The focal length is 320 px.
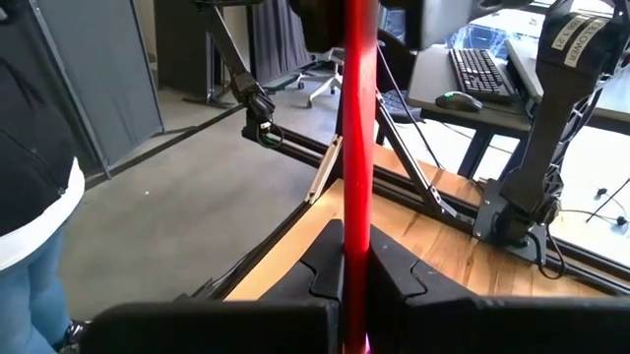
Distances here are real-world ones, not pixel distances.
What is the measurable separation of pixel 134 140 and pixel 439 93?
195.6cm

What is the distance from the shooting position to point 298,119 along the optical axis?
108.51 inches

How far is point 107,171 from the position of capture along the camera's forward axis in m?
1.916

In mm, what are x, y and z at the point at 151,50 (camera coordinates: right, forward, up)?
(-1511, 2812, 1124)

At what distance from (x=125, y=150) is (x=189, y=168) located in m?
0.434

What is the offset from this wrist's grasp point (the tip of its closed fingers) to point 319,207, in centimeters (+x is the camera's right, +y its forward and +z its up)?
(-1.3, 54.3, -4.6)

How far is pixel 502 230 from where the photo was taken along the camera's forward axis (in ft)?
1.966

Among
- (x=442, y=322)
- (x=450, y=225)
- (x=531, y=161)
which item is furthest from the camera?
(x=450, y=225)

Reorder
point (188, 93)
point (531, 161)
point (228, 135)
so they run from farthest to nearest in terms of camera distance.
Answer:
1. point (188, 93)
2. point (228, 135)
3. point (531, 161)

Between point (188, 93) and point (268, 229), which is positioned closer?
point (268, 229)

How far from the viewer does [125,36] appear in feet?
6.054

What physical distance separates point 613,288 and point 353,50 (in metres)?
0.725

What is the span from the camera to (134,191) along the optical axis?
1.857 m

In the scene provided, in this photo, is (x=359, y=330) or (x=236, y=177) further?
(x=236, y=177)

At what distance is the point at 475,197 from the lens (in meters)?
0.713

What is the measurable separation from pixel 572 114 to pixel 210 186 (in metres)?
1.857

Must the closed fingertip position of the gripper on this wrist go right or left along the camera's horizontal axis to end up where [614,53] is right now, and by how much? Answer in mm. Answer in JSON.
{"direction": "right", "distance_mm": 293}

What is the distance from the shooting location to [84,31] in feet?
5.261

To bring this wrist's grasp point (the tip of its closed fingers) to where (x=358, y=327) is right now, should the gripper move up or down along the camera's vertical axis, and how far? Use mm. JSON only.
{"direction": "down", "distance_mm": 20}

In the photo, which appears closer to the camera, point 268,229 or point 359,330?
point 359,330

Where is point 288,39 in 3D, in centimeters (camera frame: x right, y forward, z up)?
(-32.7, 326.7, 140.9)

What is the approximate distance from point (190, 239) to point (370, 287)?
67.44 inches

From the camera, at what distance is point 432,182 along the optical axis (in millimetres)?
748

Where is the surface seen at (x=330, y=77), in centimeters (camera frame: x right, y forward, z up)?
(10.7, 355.9, 111.2)

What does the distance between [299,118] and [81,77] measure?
1.555 m

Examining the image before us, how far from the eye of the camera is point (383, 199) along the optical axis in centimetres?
69.0

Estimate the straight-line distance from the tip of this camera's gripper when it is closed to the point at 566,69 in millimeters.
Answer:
394
